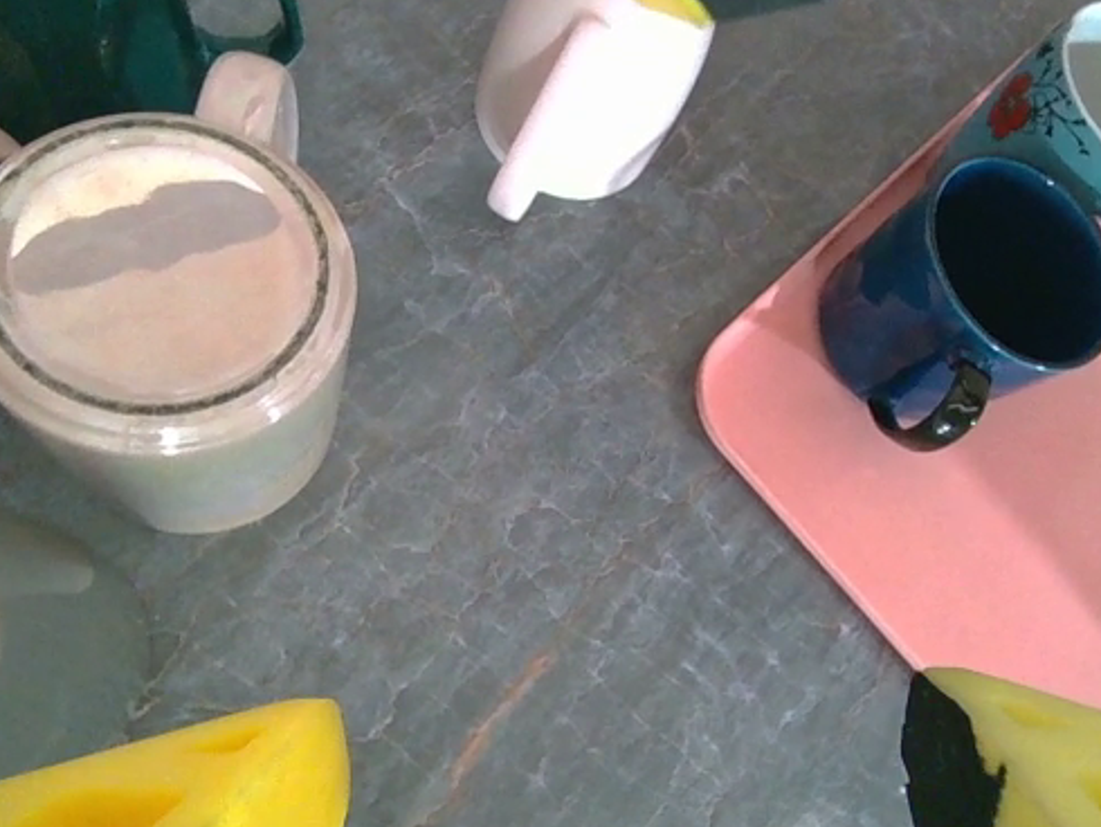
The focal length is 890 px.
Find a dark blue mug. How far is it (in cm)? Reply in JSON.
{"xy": [985, 293], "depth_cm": 39.4}
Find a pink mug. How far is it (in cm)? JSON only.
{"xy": [589, 73], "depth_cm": 29.8}
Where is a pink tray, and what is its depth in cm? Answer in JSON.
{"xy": [1095, 558], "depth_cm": 40.6}
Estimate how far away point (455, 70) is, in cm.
37.5
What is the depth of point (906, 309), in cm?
33.0
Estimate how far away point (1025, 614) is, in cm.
38.3
